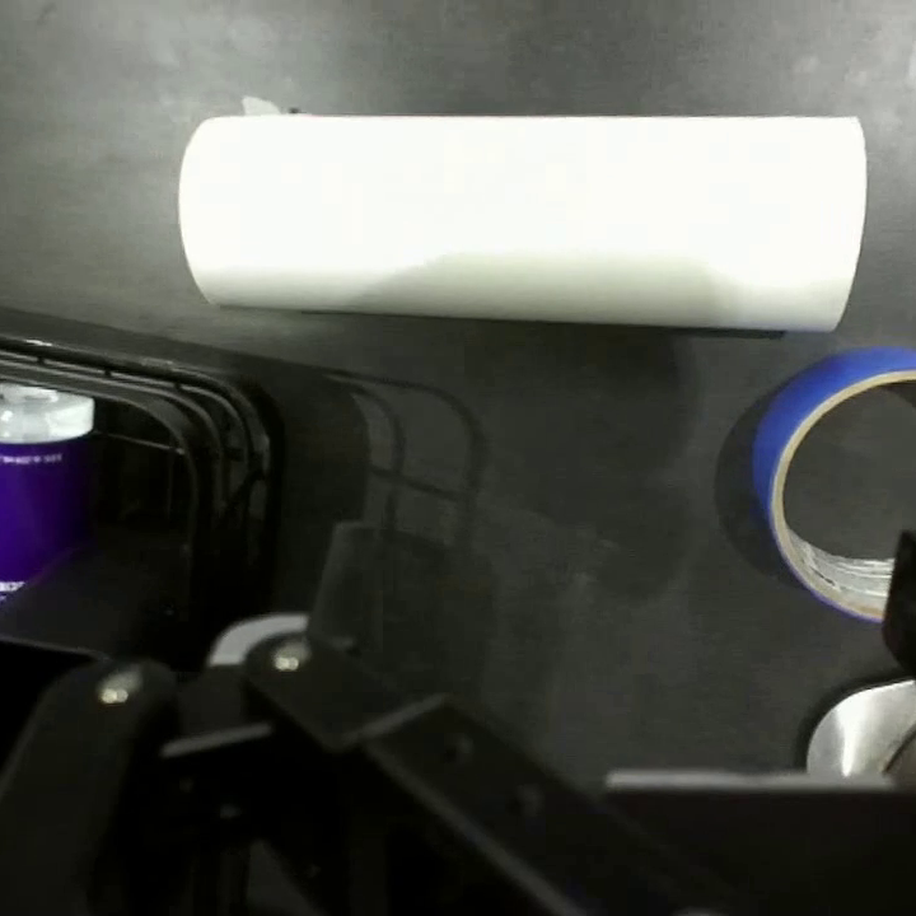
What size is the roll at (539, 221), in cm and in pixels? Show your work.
Physical size ~ 20.5 cm
Edge pixels: (179, 218), (862, 225)
Apparent size = sqrt((862 - 179)**2 + (225 - 218)**2) = 683 px
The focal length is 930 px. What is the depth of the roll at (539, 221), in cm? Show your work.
Depth = focal length * physical size / apparent size = 930 * 20.5 / 683 = 27.9 cm
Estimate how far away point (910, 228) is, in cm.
32.6
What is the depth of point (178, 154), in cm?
36.5
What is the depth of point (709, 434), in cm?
35.5
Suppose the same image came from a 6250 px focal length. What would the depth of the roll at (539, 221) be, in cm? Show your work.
Depth = focal length * physical size / apparent size = 6250 * 20.5 / 683 = 187.6 cm
